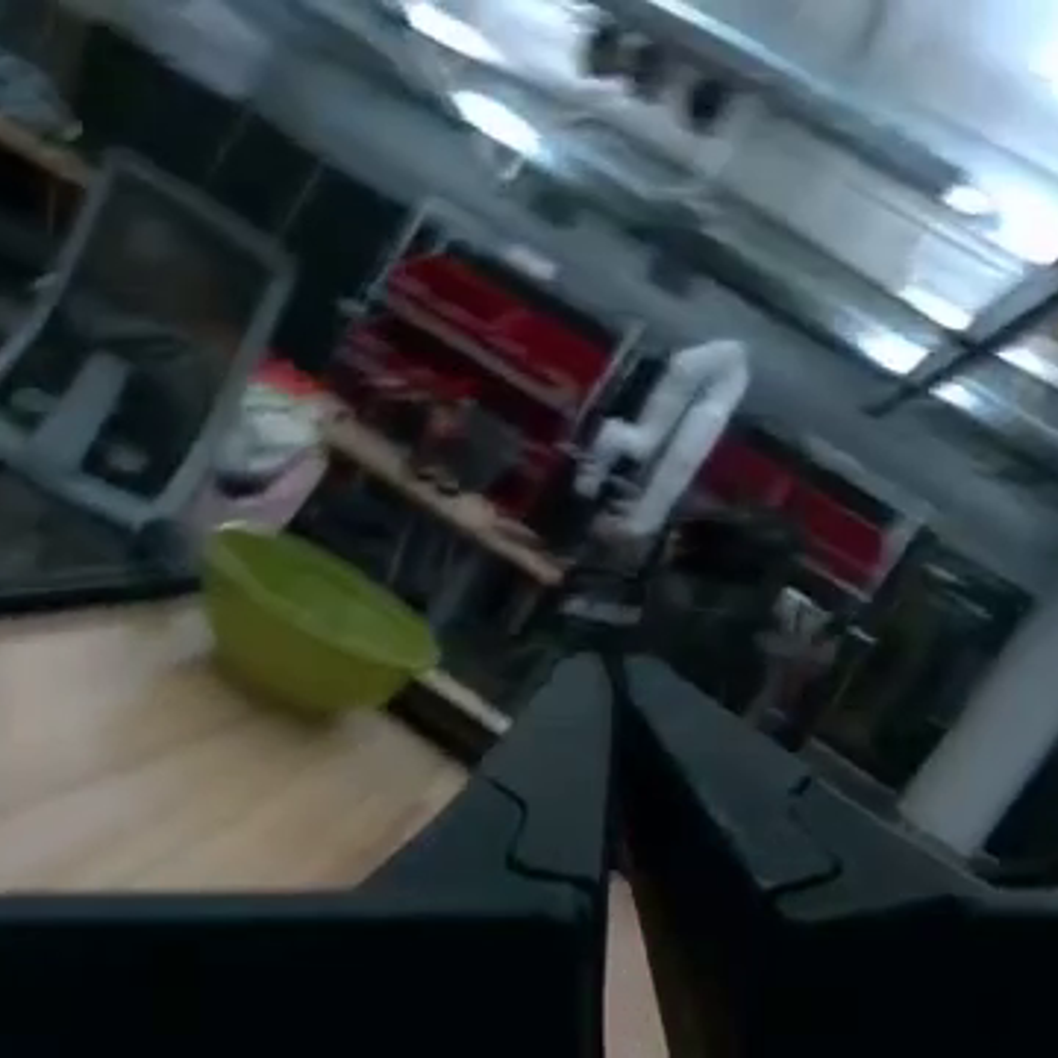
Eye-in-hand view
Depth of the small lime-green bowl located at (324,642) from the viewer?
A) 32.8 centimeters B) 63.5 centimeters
B)
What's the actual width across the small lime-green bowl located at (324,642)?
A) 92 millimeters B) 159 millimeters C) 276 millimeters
B)
